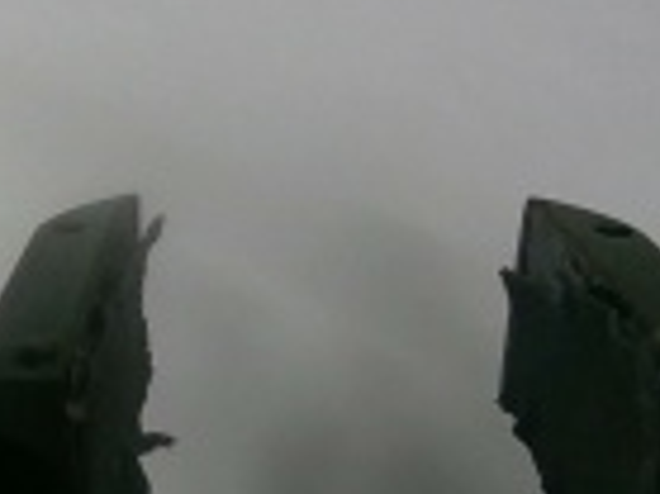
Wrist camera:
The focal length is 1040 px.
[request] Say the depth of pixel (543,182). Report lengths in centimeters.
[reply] 16.6
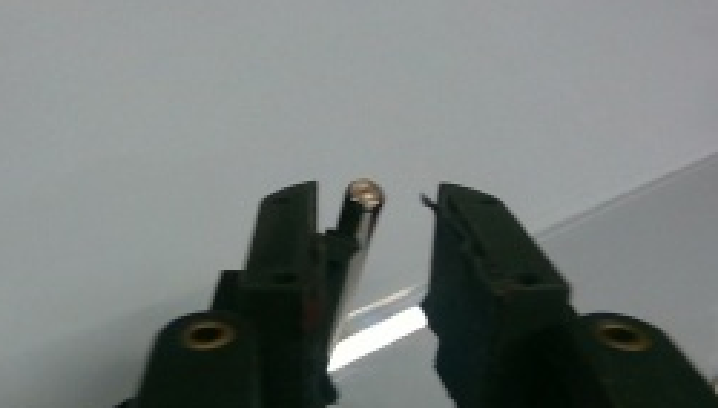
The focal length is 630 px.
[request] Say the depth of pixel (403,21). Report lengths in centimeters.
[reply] 27.3
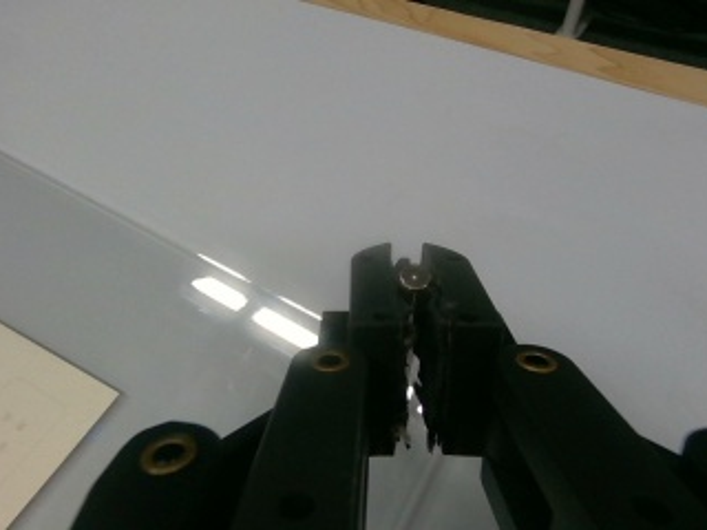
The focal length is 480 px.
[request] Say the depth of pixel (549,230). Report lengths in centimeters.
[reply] 18.3
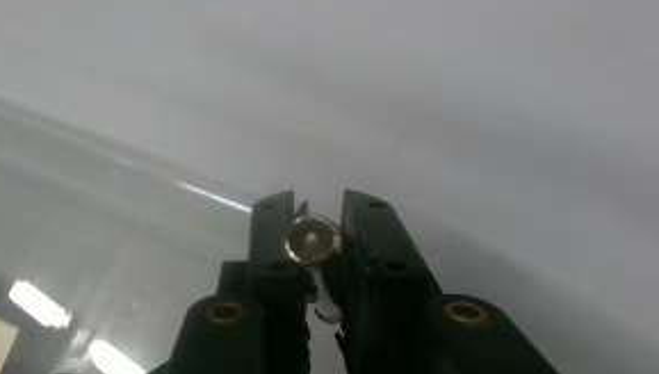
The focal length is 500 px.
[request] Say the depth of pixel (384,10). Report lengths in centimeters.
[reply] 18.6
